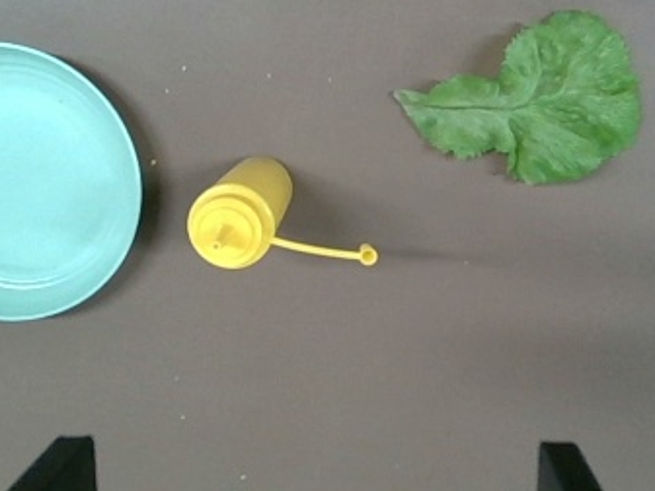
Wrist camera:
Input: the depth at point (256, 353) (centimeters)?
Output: 58.3cm
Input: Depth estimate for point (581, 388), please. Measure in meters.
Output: 0.574m
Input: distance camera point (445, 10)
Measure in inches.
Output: 20.1in
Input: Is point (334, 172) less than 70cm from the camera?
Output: yes
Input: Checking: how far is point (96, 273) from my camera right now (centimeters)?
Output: 55.6cm
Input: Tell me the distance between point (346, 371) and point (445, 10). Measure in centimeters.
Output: 27.6cm
